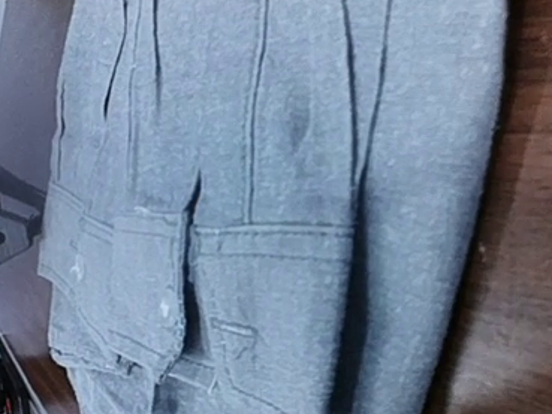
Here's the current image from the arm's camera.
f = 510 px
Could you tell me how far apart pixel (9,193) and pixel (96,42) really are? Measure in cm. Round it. 12 cm
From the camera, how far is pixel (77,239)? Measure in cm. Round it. 22 cm
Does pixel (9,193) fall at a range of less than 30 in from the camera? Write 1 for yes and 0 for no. 1
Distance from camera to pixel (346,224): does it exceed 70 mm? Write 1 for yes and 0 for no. 1
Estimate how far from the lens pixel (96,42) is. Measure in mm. 228 mm
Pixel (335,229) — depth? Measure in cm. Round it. 10 cm
